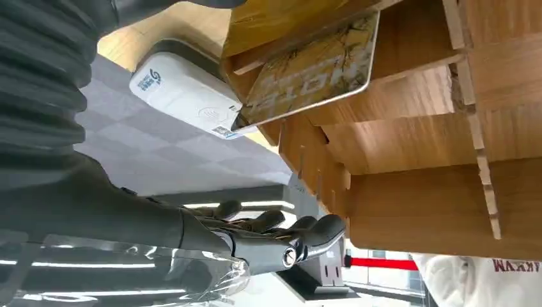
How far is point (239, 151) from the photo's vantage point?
2651 mm

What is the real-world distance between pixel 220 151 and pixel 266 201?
1219mm

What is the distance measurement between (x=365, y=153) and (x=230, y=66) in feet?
0.414

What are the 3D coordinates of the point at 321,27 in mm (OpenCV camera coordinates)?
(20, -51, 110)

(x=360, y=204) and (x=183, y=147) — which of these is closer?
(x=360, y=204)

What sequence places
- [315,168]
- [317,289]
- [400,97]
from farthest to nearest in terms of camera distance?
1. [317,289]
2. [315,168]
3. [400,97]

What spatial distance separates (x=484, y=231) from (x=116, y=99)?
2.204m

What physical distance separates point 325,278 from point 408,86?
125.4 cm

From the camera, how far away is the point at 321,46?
10.7cm

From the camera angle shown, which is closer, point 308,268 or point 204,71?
point 204,71

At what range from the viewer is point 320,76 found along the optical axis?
92mm

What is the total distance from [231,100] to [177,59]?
0.055 metres

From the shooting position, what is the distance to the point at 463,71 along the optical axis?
0.333ft

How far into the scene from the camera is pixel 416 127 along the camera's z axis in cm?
18.1

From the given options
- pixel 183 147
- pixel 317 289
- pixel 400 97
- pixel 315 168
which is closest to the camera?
pixel 400 97

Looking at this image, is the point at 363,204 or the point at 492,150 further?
the point at 363,204

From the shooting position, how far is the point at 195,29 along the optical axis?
209 mm

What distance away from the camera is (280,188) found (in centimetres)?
361.2

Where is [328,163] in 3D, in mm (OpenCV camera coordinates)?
(45, 6, 220)

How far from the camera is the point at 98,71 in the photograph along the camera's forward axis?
1.646m

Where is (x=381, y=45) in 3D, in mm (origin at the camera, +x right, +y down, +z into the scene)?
(48, -48, 120)

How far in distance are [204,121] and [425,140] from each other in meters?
0.200

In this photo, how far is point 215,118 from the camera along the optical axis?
27.7 cm
